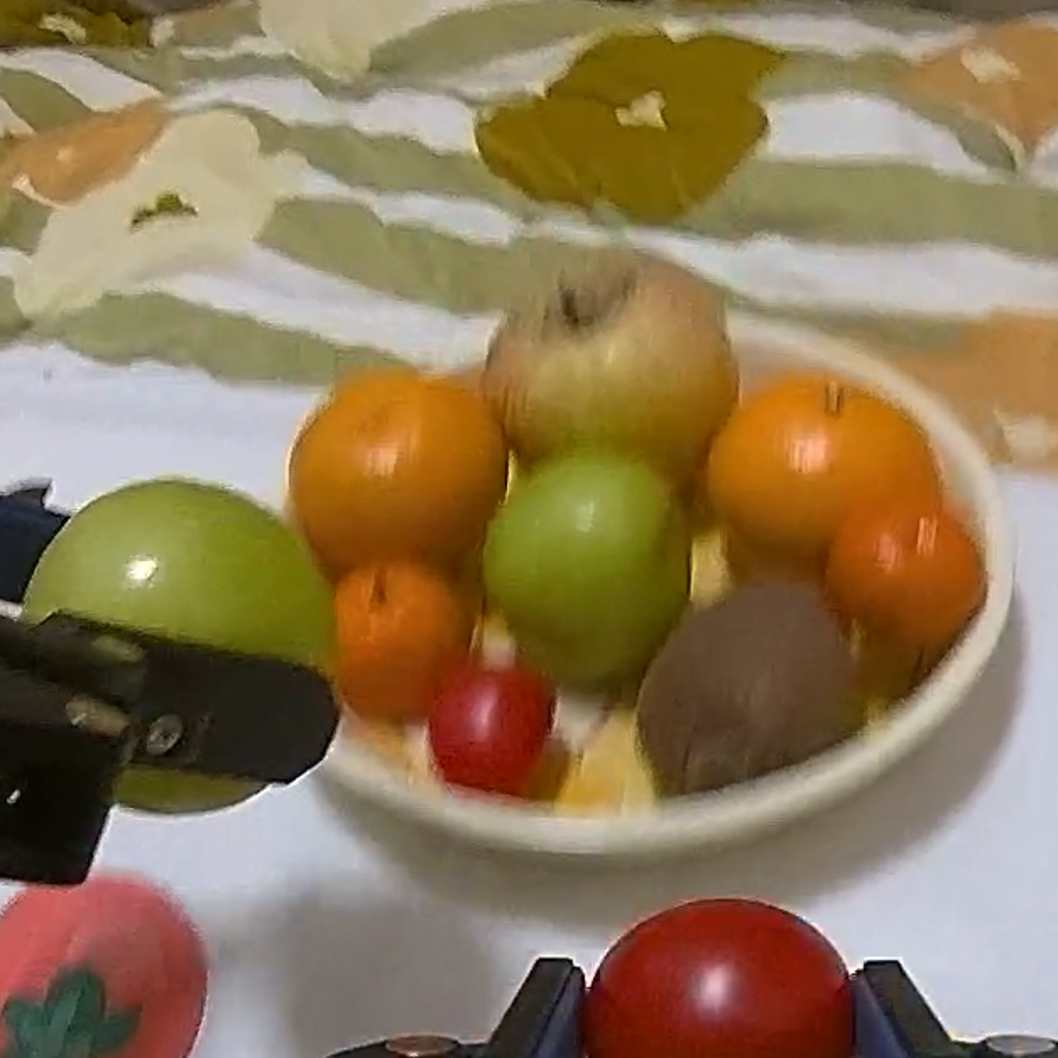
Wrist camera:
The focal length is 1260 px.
<question>Do you think the green apple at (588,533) is too wide for the gripper fingers if they open to 6cm?</question>
<answer>no</answer>
<question>Judging by depth from the camera, is the red tomato at (720,1013) closer or farther than the green apple?</question>
<answer>closer</answer>
<question>Looking at the picture, is the green apple down or up from the red tomato at (720,1013)? Just say which.</question>
<answer>up</answer>
